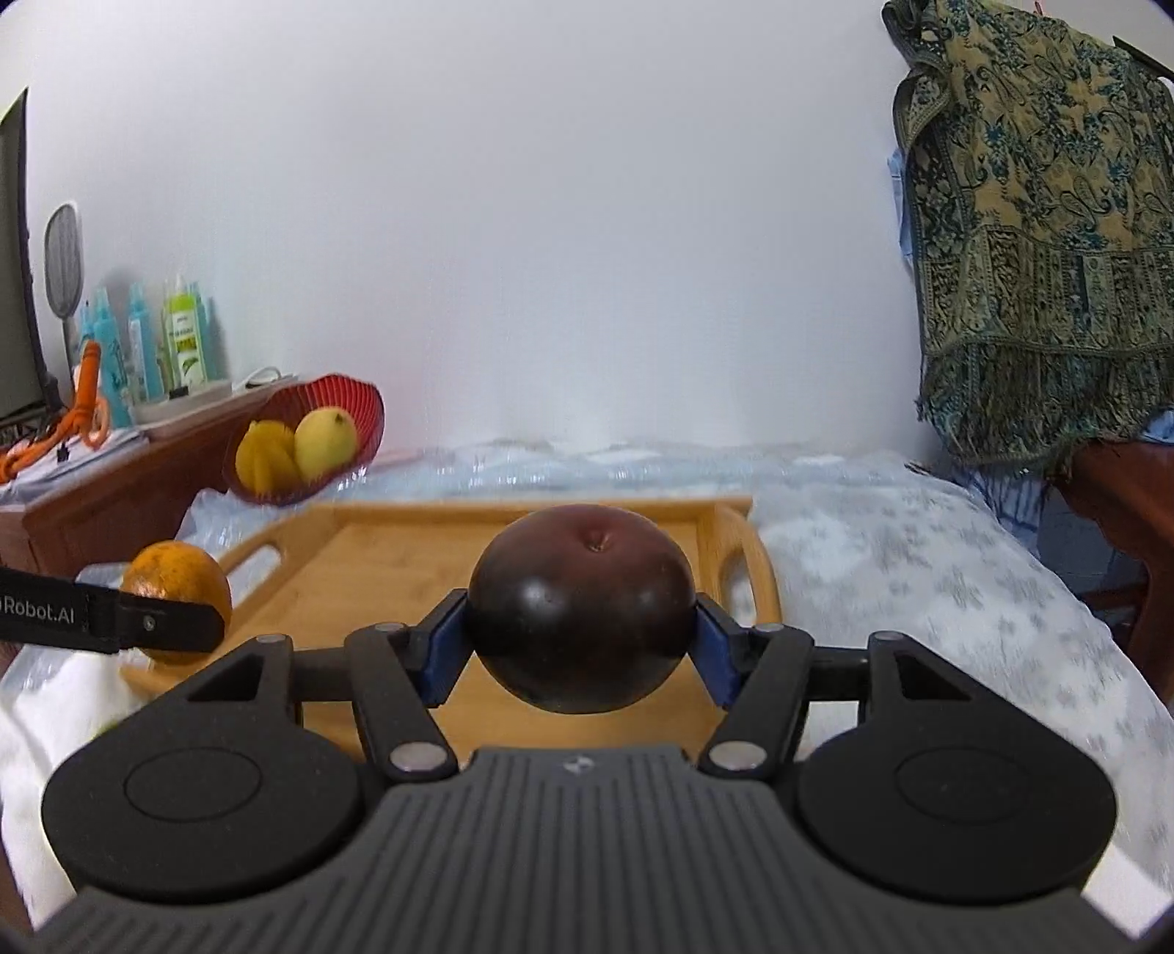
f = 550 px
estimated width of the dark purple round fruit (cm) = 5.4
nearer item, the tray vs the dark purple round fruit = dark purple round fruit
